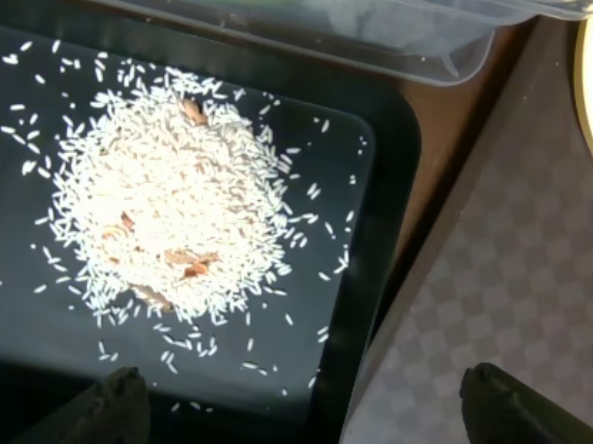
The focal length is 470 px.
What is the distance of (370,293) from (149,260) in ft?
0.351

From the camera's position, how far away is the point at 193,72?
21.4 cm

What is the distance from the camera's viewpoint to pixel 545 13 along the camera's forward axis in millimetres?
121

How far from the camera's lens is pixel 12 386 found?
0.763ft

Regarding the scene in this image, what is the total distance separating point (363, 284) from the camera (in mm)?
225

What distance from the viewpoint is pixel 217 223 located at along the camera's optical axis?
0.726 ft

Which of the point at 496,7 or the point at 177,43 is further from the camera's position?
the point at 177,43

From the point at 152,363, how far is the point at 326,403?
0.091 m

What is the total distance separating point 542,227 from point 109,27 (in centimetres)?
22.6

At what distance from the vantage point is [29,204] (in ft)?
0.721

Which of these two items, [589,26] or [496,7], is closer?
[496,7]

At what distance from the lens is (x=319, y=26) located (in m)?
0.203

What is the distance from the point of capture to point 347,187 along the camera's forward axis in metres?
0.224

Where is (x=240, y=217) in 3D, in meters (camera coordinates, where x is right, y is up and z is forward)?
(-0.026, 0.002, 0.222)

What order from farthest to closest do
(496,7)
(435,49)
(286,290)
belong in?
(286,290), (435,49), (496,7)

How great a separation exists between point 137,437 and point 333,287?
14.4 cm

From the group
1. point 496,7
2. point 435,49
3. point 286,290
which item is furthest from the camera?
point 286,290

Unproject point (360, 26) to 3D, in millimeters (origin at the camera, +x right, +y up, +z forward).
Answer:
(28, 85, 202)

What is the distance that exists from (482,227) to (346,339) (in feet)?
0.286

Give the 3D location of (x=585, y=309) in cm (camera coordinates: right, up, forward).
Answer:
(15.1, -4.6, 23.8)

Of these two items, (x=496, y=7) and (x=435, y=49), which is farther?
(x=435, y=49)

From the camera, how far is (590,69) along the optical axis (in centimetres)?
21.3

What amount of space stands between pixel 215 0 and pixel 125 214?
0.104 meters
